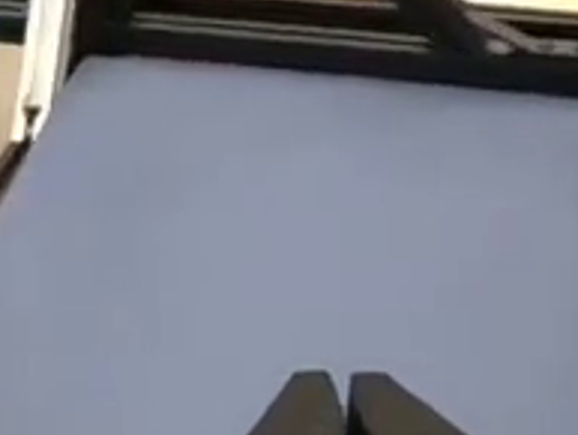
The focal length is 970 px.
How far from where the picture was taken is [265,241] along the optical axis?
0.464 metres

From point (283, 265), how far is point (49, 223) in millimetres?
116

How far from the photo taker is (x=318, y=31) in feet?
1.936

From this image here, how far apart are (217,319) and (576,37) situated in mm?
319

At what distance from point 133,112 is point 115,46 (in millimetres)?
66

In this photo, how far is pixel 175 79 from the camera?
57.9 cm

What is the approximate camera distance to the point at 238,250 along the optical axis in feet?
1.502

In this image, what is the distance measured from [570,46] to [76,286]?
0.318 metres

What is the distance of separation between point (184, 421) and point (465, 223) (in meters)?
0.180

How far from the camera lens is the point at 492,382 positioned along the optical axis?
15.65 inches

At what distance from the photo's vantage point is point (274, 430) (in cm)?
9.0

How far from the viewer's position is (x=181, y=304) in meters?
0.428

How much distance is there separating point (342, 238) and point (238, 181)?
0.068 m

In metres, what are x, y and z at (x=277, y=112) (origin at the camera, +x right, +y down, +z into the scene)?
(-0.008, -0.058, 0.555)

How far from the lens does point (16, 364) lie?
1.301ft

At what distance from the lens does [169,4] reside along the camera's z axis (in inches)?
24.69

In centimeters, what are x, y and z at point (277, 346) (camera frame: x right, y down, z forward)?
(-0.6, 5.4, 41.0)

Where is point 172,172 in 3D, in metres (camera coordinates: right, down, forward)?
(-0.061, -0.023, 0.507)
